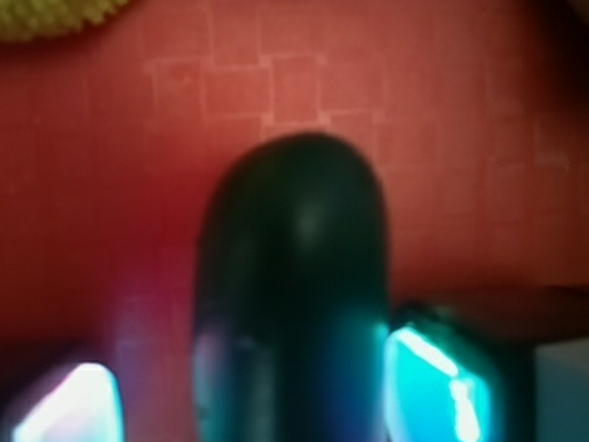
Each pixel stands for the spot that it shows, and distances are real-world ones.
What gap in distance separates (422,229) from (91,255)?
0.06 m

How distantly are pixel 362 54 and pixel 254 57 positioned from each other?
0.02 m

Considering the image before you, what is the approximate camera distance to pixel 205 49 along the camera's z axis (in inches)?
2.81

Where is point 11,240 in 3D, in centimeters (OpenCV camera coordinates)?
(-5.1, 0.4, 6.9)

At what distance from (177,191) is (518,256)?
2.66 inches

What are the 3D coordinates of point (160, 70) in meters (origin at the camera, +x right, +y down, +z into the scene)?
(-0.024, -0.027, 0.071)

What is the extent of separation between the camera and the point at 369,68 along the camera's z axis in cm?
7.6

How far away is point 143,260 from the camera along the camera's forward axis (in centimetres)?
7.3

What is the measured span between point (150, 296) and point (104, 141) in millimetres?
29

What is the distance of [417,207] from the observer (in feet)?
0.26

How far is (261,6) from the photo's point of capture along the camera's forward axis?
0.07m

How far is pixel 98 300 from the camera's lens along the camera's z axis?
7.3cm

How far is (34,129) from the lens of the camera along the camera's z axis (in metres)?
0.07

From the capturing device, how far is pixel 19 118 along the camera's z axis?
67 millimetres

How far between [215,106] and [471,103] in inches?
1.89

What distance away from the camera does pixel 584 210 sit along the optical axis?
3.41 inches

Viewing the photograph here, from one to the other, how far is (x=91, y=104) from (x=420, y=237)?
0.07 m

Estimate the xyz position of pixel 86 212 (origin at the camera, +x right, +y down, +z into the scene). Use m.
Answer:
(-0.037, -0.001, 0.071)
